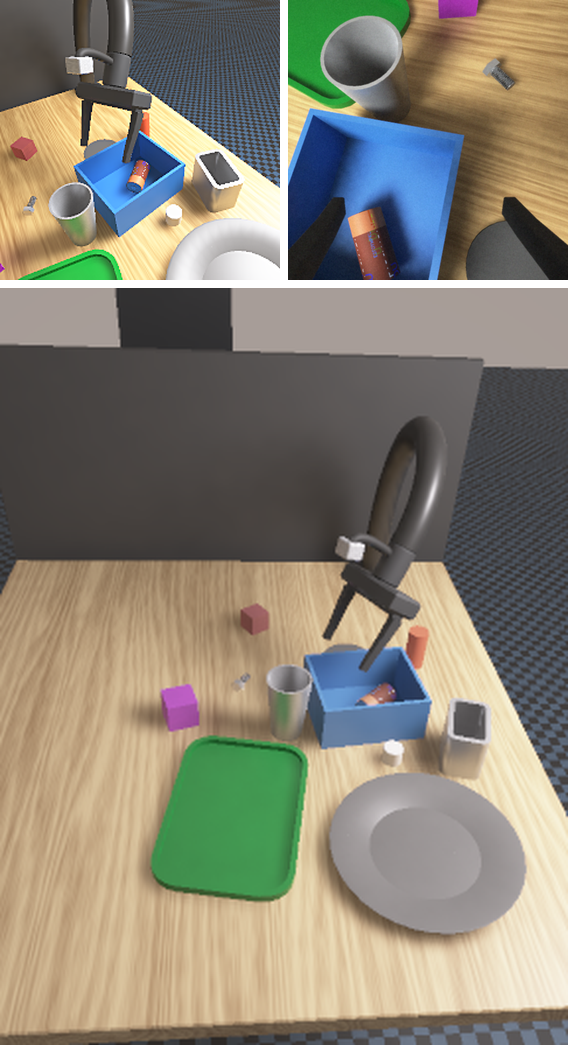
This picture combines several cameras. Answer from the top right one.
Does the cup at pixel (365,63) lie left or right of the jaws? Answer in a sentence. From the hand's current position, the cup at pixel (365,63) is to the left.
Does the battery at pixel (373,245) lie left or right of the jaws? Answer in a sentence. From the hand's current position, the battery at pixel (373,245) is to the left.
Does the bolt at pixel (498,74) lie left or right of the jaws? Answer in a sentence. From the hand's current position, the bolt at pixel (498,74) is to the right.
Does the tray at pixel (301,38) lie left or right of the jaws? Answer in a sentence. From the hand's current position, the tray at pixel (301,38) is to the left.
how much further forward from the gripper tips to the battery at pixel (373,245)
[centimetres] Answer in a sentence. The approach depth from the fingertips to the battery at pixel (373,245) is about 2.9 centimetres.
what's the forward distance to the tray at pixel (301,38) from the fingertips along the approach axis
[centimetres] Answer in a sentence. Counting only the direction the gripper points, the tray at pixel (301,38) is ahead of the jaw tips by 21.3 centimetres.
